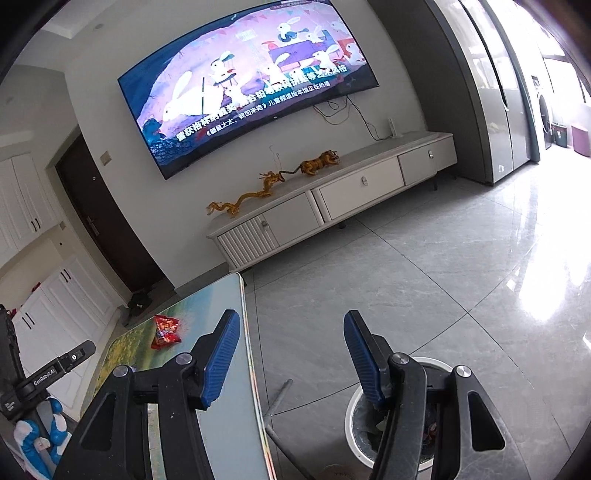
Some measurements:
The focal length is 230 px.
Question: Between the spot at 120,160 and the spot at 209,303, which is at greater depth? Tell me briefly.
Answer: The spot at 120,160, by depth.

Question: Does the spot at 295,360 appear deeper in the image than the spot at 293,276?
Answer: No.

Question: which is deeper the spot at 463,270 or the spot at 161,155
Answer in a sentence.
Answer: It would be the spot at 161,155.

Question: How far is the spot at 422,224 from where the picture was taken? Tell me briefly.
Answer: 115.4 centimeters, roughly.

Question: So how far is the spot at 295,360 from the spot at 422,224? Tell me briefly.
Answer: About 100.3 centimeters.

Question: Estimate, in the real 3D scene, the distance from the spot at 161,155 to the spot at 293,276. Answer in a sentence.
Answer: I'd say 110.7 centimeters.

